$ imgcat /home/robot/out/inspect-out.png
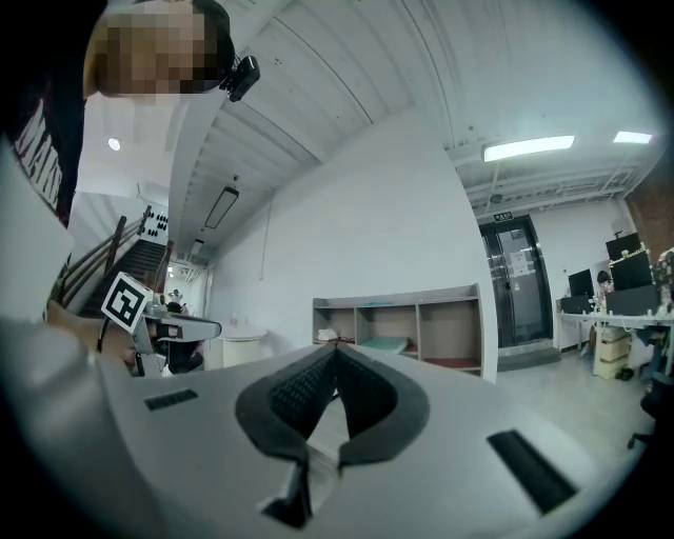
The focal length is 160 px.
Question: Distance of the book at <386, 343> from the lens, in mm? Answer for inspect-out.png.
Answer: ~680 millimeters.

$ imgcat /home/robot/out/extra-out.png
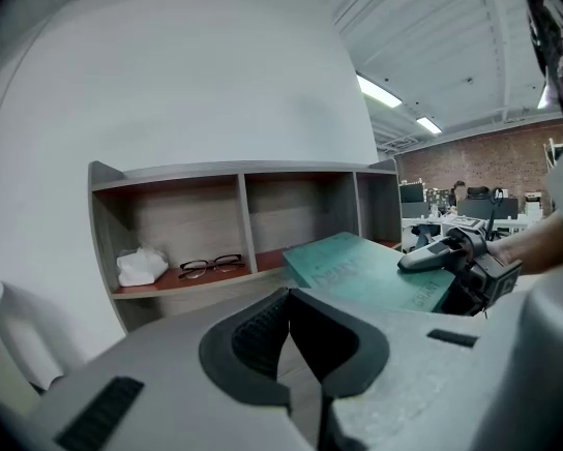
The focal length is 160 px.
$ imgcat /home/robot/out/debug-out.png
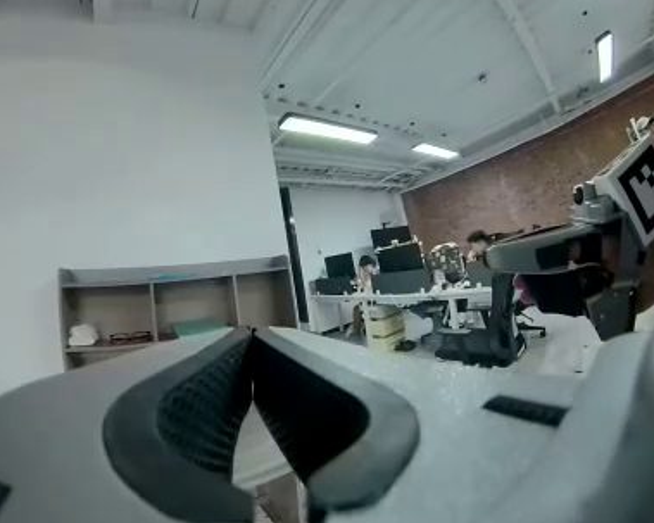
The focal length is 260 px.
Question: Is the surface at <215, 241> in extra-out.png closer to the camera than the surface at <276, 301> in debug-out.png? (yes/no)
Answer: Yes.

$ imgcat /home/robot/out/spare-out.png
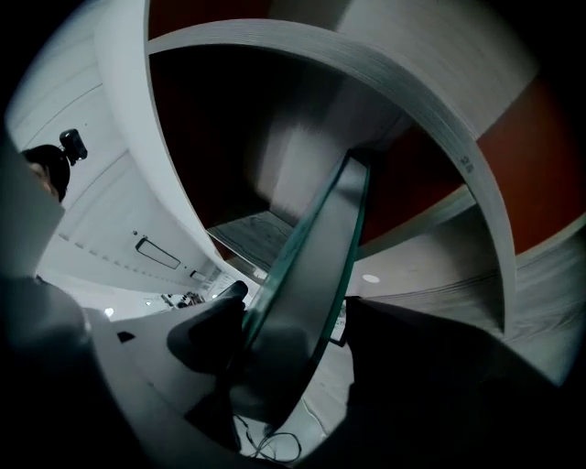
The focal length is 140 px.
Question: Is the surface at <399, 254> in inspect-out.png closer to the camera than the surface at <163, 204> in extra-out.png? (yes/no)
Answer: No.

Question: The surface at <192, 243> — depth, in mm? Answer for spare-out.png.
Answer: ~2767 millimeters.

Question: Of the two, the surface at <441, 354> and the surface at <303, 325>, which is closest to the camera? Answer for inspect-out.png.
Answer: The surface at <441, 354>.

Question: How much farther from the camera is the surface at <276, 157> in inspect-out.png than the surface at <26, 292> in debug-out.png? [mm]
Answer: 999 millimeters.

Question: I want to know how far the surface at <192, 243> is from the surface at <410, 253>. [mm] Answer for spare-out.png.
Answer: ~3603 millimeters.

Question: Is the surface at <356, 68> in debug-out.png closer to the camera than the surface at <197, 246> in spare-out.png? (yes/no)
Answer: Yes.

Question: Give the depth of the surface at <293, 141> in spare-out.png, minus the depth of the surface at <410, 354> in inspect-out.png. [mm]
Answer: -418 millimeters.

